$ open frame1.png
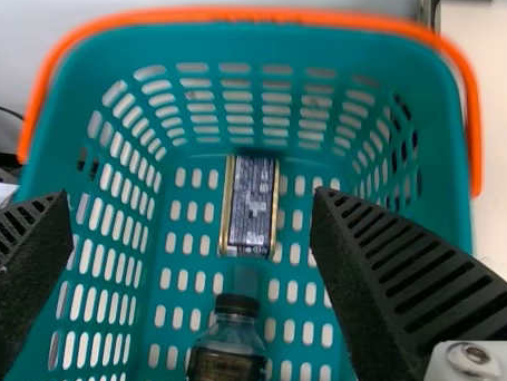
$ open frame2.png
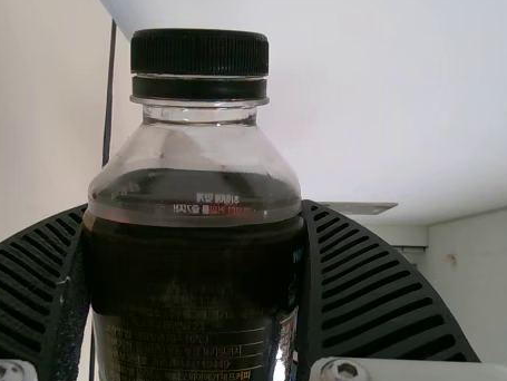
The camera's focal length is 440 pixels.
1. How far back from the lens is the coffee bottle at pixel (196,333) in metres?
0.102 metres
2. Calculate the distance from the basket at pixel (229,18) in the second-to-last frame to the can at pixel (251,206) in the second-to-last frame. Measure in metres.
0.164 metres
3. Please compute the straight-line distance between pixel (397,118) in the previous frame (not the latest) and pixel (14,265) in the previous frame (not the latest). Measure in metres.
0.291 metres
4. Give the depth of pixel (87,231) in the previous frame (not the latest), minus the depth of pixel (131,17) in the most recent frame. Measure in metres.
-0.359 metres
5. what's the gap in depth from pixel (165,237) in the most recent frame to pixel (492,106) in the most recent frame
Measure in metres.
0.809 metres
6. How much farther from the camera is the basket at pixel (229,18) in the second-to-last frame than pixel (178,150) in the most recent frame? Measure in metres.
0.202 metres
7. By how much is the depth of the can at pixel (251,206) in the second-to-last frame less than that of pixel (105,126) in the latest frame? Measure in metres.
0.185 metres
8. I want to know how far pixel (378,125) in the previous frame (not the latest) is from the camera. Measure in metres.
0.354 metres
